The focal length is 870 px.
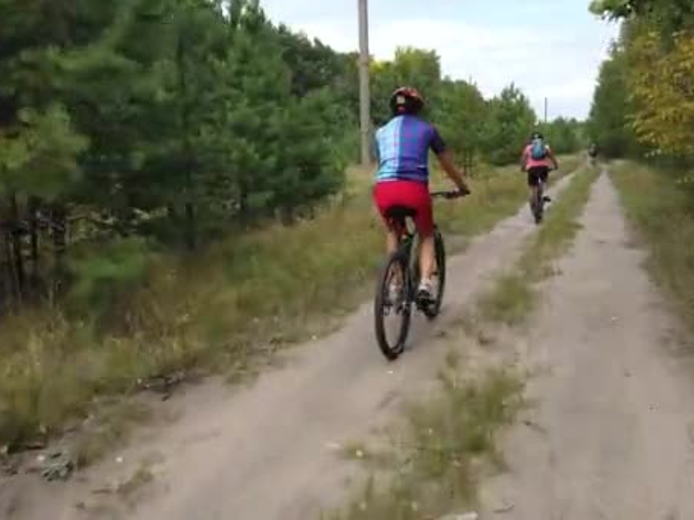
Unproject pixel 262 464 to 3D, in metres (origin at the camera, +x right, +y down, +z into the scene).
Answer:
(-0.44, 1.06, 4.54)

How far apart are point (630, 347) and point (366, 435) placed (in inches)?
112

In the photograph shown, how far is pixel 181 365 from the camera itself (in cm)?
633

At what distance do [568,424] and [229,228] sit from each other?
27.0 feet

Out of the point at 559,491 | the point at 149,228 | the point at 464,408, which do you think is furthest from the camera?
the point at 149,228

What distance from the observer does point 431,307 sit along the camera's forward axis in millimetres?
7465

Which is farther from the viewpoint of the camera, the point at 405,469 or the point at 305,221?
the point at 305,221

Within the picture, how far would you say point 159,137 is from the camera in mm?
9286

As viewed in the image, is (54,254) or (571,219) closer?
(54,254)

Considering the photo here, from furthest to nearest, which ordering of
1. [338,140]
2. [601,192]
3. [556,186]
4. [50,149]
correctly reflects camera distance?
[556,186]
[601,192]
[338,140]
[50,149]

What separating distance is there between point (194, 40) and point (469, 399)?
6580 mm

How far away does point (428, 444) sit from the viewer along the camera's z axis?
4628mm

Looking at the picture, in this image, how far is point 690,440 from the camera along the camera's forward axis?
4.66 metres

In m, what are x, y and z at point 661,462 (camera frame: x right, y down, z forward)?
(1.58, 1.02, 4.35)

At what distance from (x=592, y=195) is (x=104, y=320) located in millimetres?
24799

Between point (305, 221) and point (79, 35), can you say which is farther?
point (305, 221)

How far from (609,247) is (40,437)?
9966 mm

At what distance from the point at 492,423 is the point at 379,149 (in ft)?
8.80

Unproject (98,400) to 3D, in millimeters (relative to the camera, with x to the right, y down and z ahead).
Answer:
(-1590, 900, 5623)

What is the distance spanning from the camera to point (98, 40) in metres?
7.89

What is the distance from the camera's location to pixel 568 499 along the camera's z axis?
3965 mm

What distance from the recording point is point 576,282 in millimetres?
9776

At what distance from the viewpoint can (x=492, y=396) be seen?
5347mm
